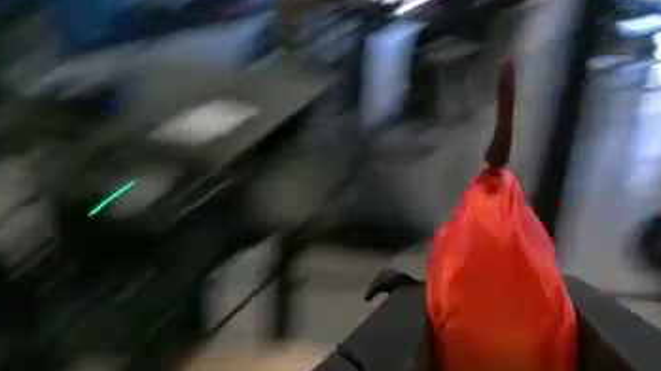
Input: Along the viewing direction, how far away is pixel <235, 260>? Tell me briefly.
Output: The estimated depth of pixel <235, 260> from the camera is 75.7 cm.
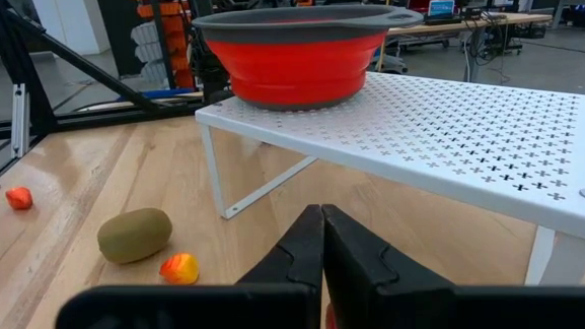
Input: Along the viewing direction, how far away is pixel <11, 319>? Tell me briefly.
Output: The estimated depth of pixel <11, 319> from the camera is 28.3 cm.
